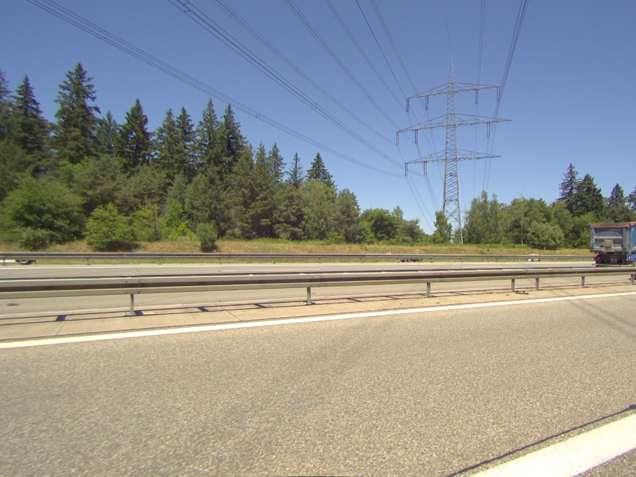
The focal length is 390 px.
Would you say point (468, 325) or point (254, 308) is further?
point (254, 308)

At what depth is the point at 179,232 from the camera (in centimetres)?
6683

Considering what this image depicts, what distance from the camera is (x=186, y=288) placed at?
802 cm

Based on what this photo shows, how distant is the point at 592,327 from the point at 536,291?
5779mm

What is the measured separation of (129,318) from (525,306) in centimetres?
911

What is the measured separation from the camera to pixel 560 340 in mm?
6241

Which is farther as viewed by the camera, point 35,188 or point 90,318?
point 35,188

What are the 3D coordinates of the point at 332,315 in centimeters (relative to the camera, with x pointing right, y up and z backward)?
(30, -153, -809)

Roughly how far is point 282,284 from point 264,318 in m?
1.31

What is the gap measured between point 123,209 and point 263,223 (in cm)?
2559

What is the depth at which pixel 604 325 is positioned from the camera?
7628 mm

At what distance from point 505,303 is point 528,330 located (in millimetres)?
3398

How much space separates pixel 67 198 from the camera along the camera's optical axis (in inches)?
2257

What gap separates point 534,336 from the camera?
6.56 m

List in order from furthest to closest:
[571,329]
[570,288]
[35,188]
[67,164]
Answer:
[67,164], [35,188], [570,288], [571,329]

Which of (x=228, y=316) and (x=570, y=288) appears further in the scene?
(x=570, y=288)

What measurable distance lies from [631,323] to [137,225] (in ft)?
225

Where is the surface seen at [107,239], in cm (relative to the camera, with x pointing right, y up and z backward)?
(-2898, -14, -5408)

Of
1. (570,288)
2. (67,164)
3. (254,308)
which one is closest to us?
(254,308)

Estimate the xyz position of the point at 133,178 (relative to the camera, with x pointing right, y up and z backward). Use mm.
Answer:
(-35540, 11127, -75727)

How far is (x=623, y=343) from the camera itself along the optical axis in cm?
622

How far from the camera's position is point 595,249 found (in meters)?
26.3

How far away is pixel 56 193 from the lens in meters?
55.7
